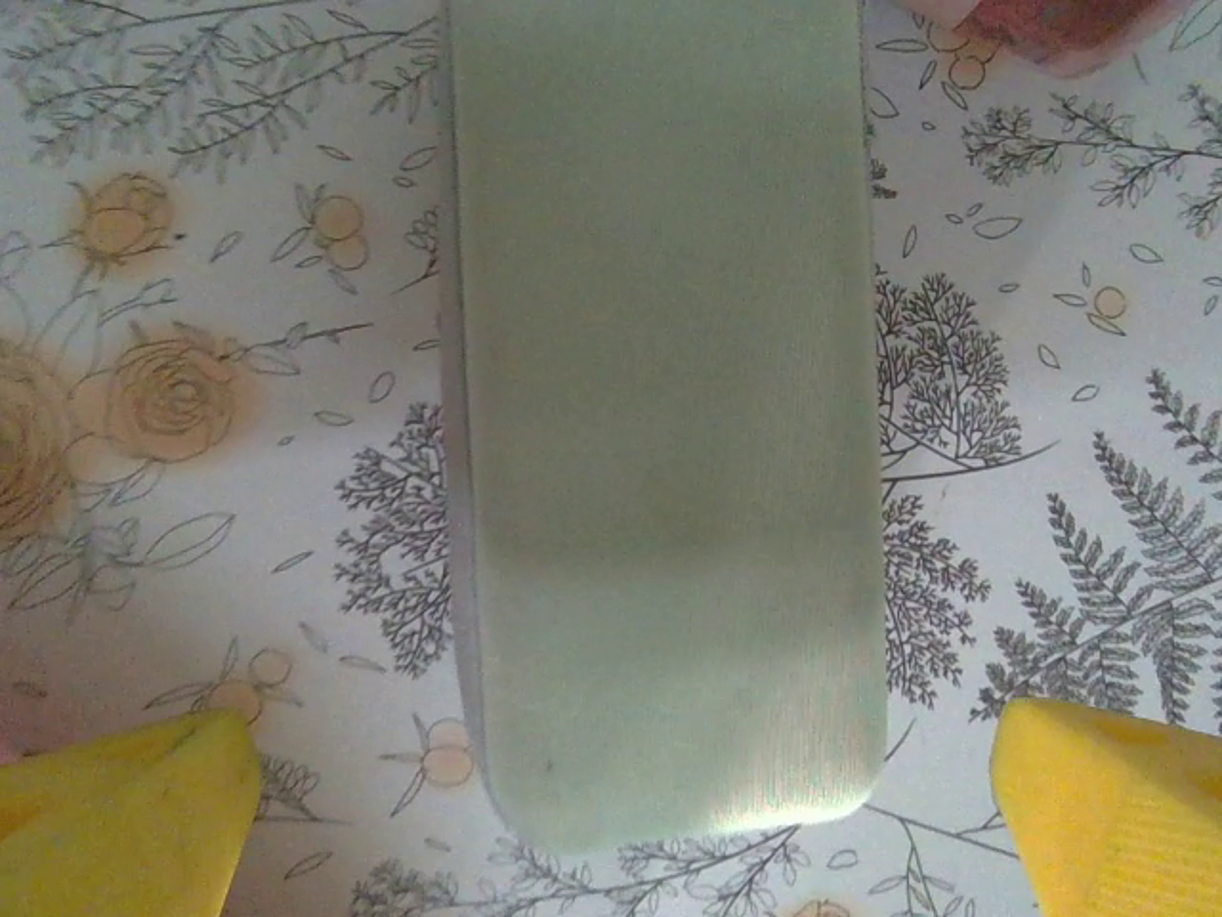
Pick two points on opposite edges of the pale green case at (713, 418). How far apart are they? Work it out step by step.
Real size: about 6.8 cm
Edge pixels: (460, 428), (874, 413)
Apparent size = sqrt((874 - 460)^2 + (428 - 413)^2) = 414 px
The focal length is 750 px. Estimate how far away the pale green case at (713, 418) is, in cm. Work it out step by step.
Distance from the camera = focal length * real size / apparent size = 750 * 6.8 / 414 = 12.3 cm
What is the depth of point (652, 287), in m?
0.118
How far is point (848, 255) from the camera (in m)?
0.118
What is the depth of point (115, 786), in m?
0.070
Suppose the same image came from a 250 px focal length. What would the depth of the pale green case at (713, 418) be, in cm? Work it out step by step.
Distance from the camera = focal length * real size / apparent size = 250 * 6.8 / 414 = 4.1 cm
